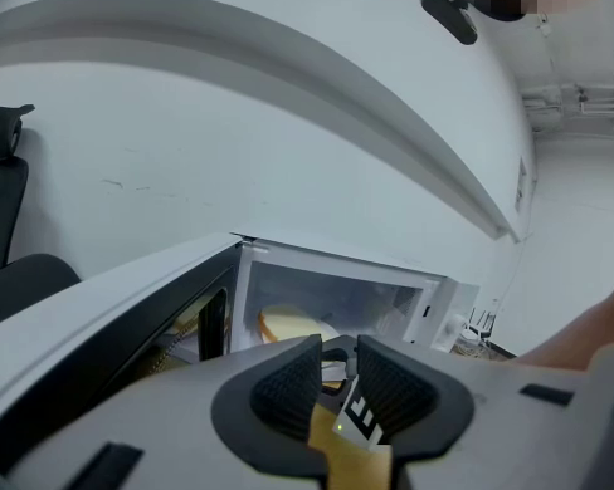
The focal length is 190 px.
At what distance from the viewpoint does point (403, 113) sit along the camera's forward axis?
56.2cm

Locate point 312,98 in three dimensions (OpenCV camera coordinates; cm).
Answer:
(0.3, -50.7, 56.1)

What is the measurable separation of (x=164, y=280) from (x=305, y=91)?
0.712 meters

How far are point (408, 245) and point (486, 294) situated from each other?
1.796 meters

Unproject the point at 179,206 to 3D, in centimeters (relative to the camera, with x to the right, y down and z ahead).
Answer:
(-37.6, -10.9, 51.3)

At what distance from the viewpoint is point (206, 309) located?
180 mm

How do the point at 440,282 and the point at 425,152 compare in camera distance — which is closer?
the point at 440,282

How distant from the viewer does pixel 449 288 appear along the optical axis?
0.895 ft

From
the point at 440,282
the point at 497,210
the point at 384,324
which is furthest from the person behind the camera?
the point at 497,210

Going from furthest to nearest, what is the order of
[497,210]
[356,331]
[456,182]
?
[497,210] → [456,182] → [356,331]

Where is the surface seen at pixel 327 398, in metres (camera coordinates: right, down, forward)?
(0.021, 0.211, 0.218)

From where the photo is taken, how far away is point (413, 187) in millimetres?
819

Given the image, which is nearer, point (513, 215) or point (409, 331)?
point (409, 331)

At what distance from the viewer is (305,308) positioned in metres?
0.505

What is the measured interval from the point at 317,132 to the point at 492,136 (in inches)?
49.63

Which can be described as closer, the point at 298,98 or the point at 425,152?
the point at 298,98

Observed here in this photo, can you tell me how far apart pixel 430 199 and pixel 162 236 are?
1192 millimetres

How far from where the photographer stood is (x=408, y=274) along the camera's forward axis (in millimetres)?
275

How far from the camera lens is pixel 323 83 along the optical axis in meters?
0.547

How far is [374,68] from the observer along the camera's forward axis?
43.4 centimetres

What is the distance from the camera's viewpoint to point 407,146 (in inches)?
29.50

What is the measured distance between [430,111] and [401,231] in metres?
0.558

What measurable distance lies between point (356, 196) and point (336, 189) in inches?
3.74
